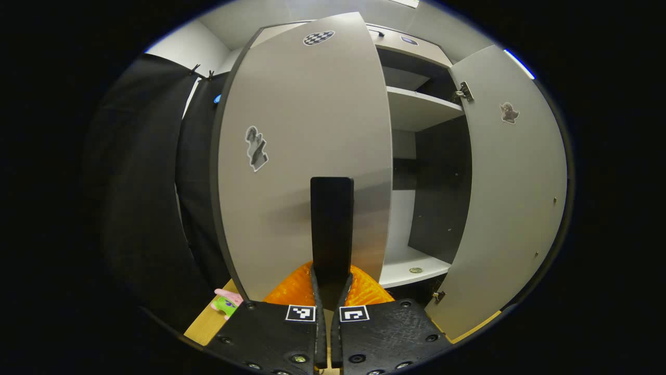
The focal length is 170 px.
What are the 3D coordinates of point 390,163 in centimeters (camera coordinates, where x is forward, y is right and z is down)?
(17.8, 6.6, -3.4)

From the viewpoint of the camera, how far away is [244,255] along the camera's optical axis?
0.590 feet

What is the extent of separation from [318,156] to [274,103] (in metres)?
0.094

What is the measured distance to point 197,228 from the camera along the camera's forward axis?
0.643 meters

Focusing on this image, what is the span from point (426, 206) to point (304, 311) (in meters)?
0.485

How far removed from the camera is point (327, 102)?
0.169 meters

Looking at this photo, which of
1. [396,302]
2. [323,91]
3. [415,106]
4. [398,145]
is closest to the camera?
[396,302]

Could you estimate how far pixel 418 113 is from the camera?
312 mm

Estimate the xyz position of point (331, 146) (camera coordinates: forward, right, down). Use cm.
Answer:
(17.4, 0.0, -5.4)

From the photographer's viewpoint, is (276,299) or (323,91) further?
(323,91)

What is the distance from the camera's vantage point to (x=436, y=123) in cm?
34.9

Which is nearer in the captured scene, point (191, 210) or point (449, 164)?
point (449, 164)

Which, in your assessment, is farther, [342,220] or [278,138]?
[278,138]

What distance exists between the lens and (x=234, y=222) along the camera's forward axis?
175 millimetres

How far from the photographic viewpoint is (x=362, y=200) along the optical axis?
17.9 centimetres

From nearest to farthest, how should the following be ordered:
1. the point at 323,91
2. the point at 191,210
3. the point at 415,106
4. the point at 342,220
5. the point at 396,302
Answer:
the point at 396,302 → the point at 342,220 → the point at 323,91 → the point at 415,106 → the point at 191,210

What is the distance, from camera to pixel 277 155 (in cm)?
17.2

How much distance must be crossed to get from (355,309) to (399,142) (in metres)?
0.521

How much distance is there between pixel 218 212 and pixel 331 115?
18.8cm

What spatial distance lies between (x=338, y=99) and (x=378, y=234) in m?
0.186

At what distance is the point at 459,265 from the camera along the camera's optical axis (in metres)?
0.261

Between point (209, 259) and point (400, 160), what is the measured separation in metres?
1.059

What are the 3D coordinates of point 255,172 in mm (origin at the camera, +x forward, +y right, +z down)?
(172, -85, -23)
